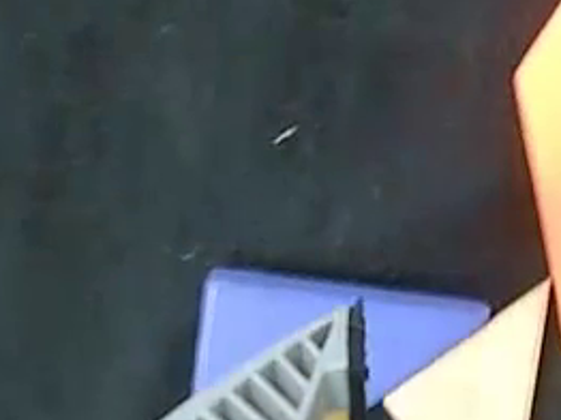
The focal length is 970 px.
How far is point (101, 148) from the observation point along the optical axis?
16.7 centimetres

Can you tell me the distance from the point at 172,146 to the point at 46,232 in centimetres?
2.5

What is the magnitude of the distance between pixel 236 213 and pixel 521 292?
1.96 inches

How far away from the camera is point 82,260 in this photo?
169 mm

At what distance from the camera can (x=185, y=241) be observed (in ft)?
0.55

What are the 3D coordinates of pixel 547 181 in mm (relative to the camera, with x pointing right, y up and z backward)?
(44, 5, -158)

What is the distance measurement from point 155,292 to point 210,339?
0.01m

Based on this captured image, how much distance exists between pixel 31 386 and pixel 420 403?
6.5 cm

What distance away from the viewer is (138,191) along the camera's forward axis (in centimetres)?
16.6

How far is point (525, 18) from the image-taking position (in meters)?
0.16

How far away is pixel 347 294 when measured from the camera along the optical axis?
0.16m

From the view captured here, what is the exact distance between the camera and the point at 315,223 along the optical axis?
16.4 cm

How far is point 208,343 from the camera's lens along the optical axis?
0.16 m

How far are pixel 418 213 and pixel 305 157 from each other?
21 millimetres

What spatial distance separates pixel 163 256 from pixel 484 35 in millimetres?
65

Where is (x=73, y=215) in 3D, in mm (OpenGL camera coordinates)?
(-34, -1, -168)

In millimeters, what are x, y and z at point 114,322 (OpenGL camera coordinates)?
(-27, -19, -169)

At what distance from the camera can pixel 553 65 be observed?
15.5 cm
